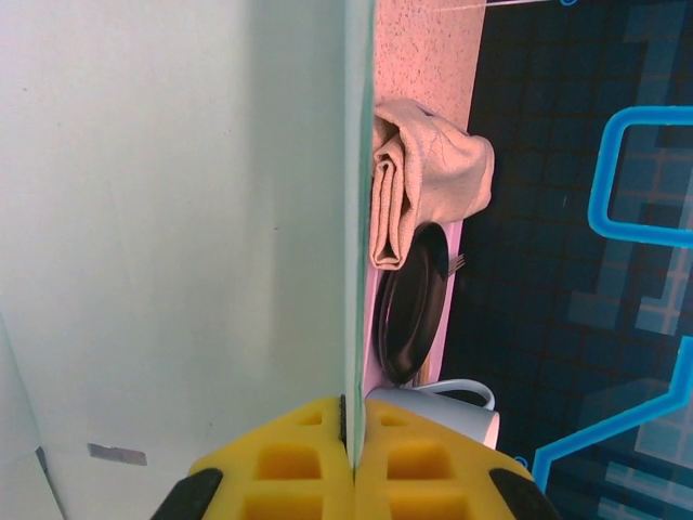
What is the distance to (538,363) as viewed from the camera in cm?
48.2

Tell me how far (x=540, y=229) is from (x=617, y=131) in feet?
0.397

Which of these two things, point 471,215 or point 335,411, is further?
point 471,215

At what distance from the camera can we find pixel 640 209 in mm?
425

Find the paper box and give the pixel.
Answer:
(164, 217)

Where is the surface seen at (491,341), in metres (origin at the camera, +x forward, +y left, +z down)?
(0.505, -0.171, 0.092)

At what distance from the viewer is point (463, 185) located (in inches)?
14.49

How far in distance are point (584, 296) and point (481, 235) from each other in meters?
0.128

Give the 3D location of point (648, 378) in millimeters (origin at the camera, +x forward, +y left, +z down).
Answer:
(434, -310, 118)

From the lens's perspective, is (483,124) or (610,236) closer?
(610,236)

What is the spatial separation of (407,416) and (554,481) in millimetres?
513

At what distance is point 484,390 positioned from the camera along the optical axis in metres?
0.387

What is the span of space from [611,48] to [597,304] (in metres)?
0.264

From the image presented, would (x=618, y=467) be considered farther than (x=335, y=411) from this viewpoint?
Yes

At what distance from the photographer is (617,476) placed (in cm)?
45.3

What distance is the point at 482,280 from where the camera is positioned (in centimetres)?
50.4

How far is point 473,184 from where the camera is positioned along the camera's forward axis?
0.377 meters

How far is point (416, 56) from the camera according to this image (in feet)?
1.107
